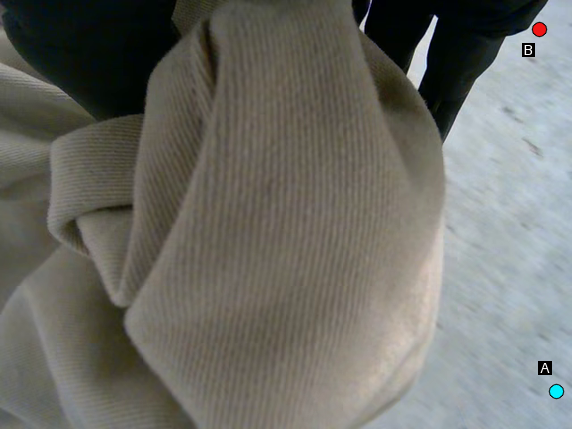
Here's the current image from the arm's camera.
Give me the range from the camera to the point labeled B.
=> Its depth is about 65.9 cm.
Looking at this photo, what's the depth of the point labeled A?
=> I'd say 46.2 cm.
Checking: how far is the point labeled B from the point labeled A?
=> Best guess: 62.7 cm.
